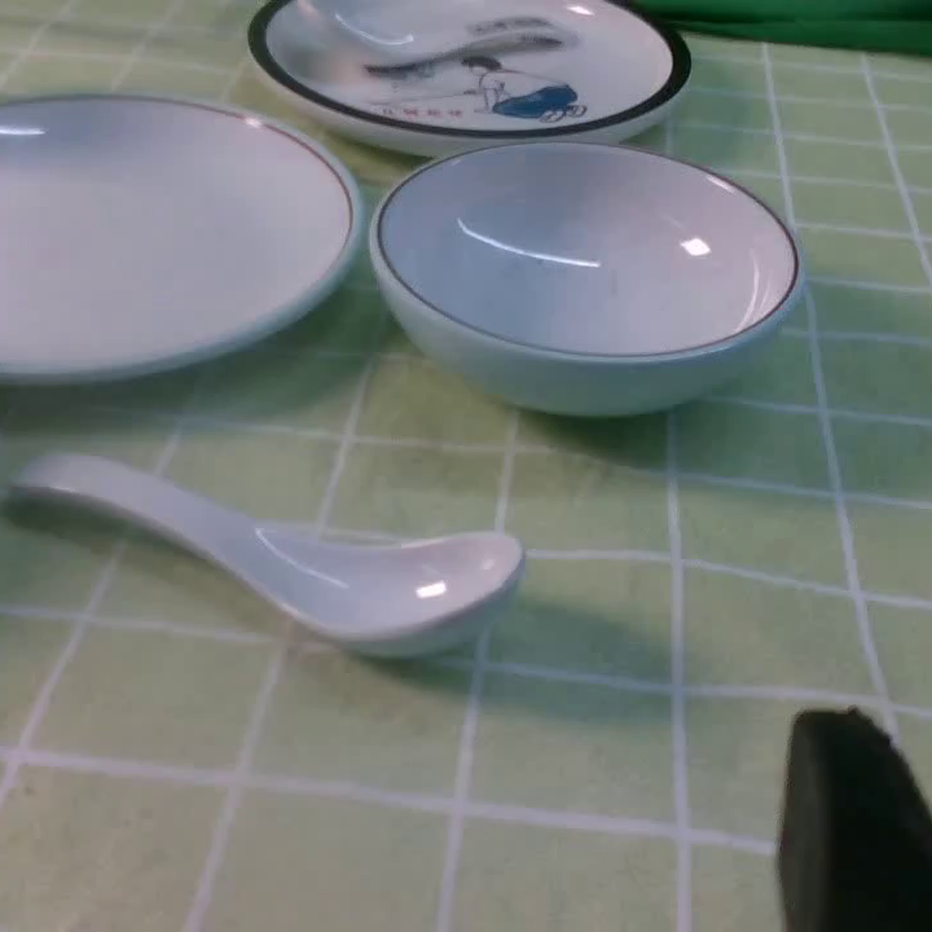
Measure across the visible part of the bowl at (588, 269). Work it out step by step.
Actual size ≈ 12.4 cm
Opposite edges: (377, 278), (801, 278)
Size in the image = 801 - 377 = 424 px
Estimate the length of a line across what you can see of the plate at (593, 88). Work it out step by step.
Actual size ≈ 17.5 cm
Opposite edges: (264, 77), (687, 77)
Size in the image = 687 - 264 = 423 px
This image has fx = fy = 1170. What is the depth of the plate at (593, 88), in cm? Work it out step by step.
Distance from the camera = focal length · actual size / size in the image = 1170 · 17.5 / 423 = 48.4 cm
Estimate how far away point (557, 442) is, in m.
0.348
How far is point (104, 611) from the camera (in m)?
0.287
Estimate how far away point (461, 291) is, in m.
0.376
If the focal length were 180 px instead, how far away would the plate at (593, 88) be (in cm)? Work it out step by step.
Distance from the camera = focal length · actual size / size in the image = 180 · 17.5 / 423 = 7.4 cm
